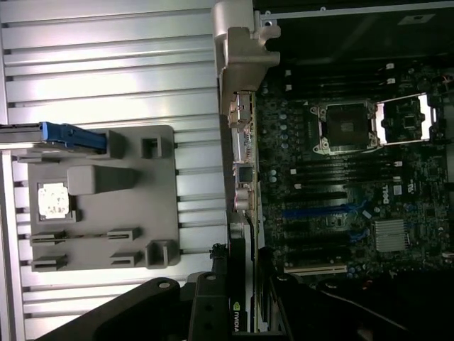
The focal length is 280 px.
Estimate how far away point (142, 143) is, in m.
0.372
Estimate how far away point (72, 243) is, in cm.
41.0
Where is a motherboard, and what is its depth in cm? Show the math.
Position in the image: (355, 202)
Edge pixels: (351, 70), (359, 276)
Size in pixels = sqrt((359 - 351)**2 + (276 - 70)**2) = 206 px
Physical size ~ 29.6 cm
Distance from the camera = focal length * physical size / size in pixels = 280 * 29.6 / 206 = 40.2 cm
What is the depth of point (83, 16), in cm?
41.7
